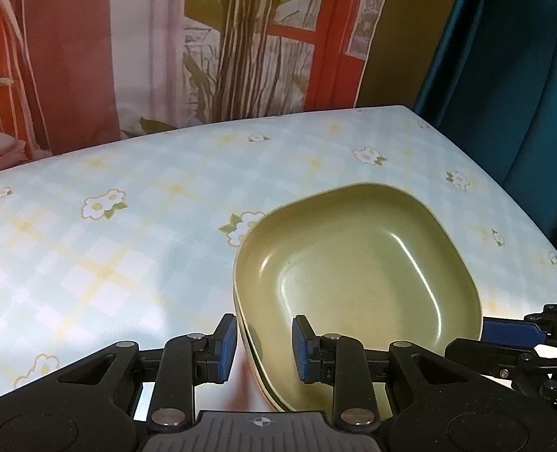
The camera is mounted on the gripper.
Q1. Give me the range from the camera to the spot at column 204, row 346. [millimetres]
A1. 99 millimetres

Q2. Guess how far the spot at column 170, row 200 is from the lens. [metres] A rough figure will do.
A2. 0.27 metres

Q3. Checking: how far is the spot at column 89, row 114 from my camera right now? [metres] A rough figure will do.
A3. 0.35 metres

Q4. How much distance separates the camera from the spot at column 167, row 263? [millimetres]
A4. 224 millimetres

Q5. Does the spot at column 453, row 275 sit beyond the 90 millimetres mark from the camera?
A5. yes

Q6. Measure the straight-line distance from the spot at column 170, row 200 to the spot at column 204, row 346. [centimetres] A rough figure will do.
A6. 19 centimetres

